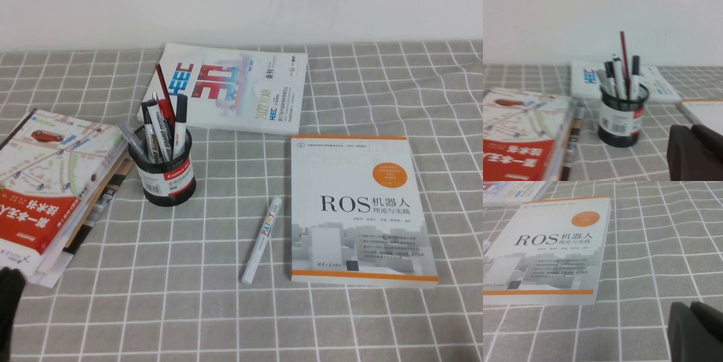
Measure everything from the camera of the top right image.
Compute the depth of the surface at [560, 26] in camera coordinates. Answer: Approximately 699 mm.
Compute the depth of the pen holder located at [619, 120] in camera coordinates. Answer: Approximately 399 mm.
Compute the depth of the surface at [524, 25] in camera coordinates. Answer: Approximately 678 mm.
